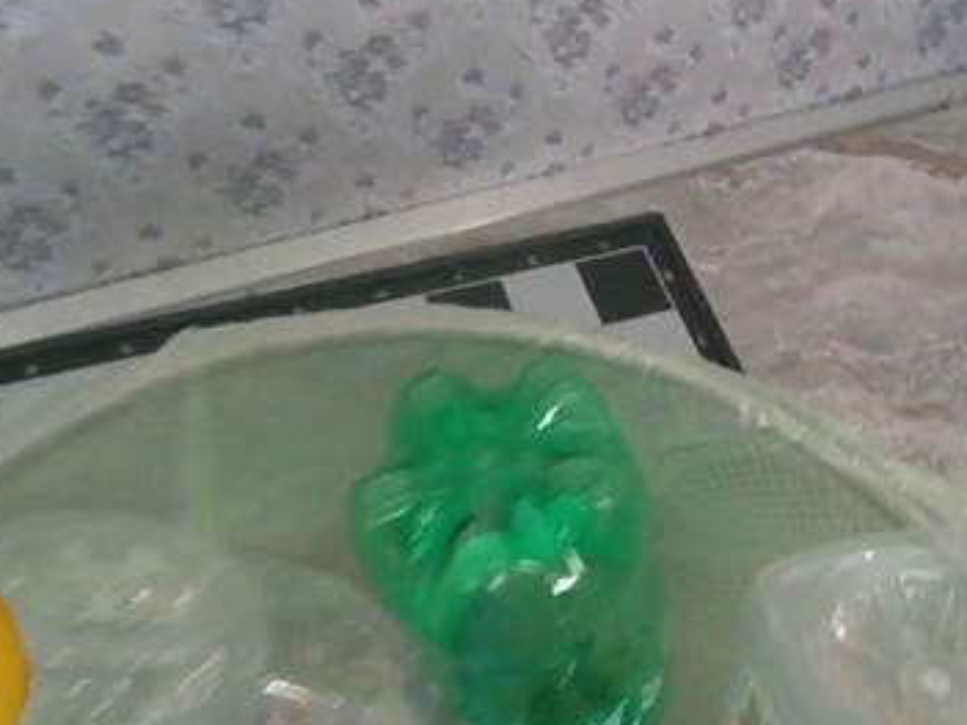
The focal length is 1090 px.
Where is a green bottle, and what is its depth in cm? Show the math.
Pixel: (497, 522)
Edge pixels: (412, 624), (646, 507)
Size in pixels = sqrt((646 - 412)^2 + (624 - 507)^2) = 262 px
Actual size ≈ 5.1 cm
Depth = focal length * actual size / size in pixels = 1090 * 5.1 / 262 = 21.2 cm
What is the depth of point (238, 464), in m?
0.24
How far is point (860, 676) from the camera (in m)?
0.18
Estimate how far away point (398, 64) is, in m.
0.54
